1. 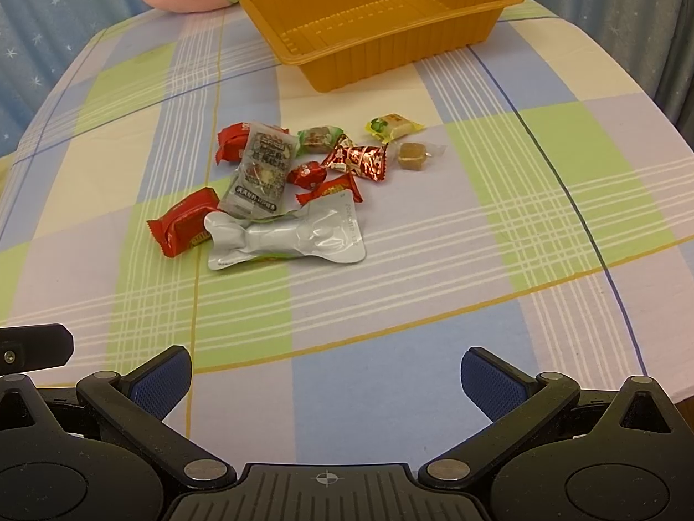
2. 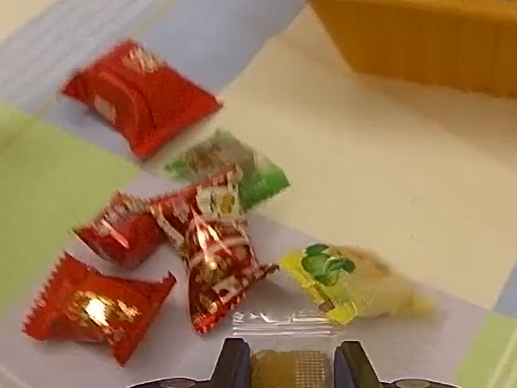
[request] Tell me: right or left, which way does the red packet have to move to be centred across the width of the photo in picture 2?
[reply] Right.
